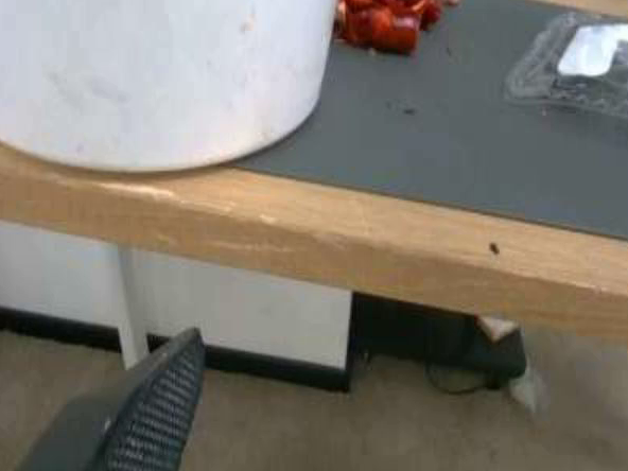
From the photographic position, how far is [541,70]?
38.5 cm

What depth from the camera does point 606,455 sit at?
108.9 centimetres

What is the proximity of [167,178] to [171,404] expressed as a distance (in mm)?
148

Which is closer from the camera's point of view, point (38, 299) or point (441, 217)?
point (441, 217)

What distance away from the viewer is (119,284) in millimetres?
1051

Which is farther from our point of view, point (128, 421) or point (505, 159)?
point (505, 159)

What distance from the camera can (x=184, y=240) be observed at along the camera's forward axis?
239 millimetres

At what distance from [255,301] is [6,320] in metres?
0.588

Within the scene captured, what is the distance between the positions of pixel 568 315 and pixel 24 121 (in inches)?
9.37

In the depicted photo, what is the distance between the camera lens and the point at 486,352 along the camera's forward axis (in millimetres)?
1202

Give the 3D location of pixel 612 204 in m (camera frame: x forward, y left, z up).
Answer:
(0.260, -0.159, 0.013)

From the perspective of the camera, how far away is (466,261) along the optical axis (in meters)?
0.219

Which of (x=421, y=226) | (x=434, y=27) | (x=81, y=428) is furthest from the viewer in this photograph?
(x=434, y=27)

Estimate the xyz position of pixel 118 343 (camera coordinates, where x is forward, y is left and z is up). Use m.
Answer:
(1.221, 0.444, -0.187)

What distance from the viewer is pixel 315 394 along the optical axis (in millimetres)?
1170

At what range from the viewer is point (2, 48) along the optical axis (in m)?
0.206

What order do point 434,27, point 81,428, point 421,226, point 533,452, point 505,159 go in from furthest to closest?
1. point 533,452
2. point 434,27
3. point 505,159
4. point 421,226
5. point 81,428

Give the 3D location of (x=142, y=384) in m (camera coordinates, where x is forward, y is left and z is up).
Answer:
(0.094, 0.030, -0.020)

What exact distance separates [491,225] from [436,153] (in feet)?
0.183

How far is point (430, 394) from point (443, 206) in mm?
1007

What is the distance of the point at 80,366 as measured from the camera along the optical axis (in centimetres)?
120.7

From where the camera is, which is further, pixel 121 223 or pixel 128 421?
pixel 121 223

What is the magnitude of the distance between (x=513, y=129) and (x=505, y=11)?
247 millimetres
